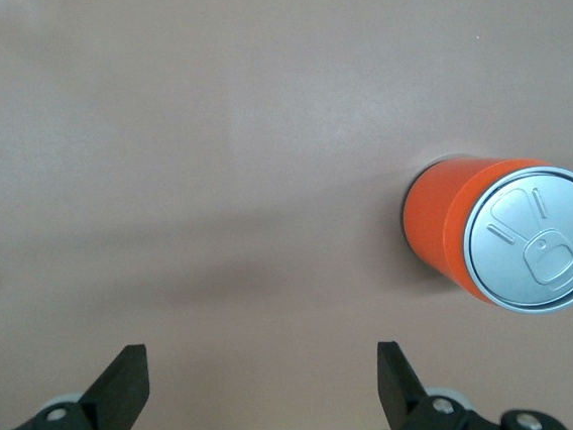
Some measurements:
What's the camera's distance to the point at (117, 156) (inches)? 24.2 inches
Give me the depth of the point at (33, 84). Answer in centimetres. 59.8 centimetres
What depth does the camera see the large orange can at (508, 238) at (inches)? 16.6 inches
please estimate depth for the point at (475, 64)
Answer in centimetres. 58.2 centimetres
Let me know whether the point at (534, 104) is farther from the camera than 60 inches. no
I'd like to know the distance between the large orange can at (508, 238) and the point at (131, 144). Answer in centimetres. 53.9 centimetres
